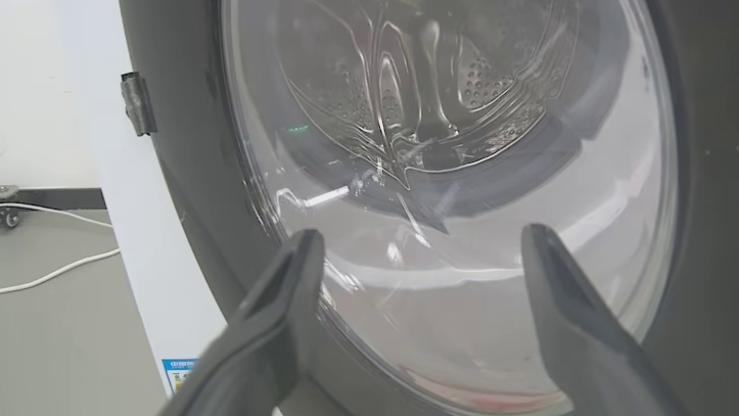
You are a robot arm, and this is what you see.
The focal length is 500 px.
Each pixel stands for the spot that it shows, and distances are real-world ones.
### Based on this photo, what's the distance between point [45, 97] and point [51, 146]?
105 millimetres or so.

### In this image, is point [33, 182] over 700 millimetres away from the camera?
yes

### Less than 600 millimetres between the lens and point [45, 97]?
no

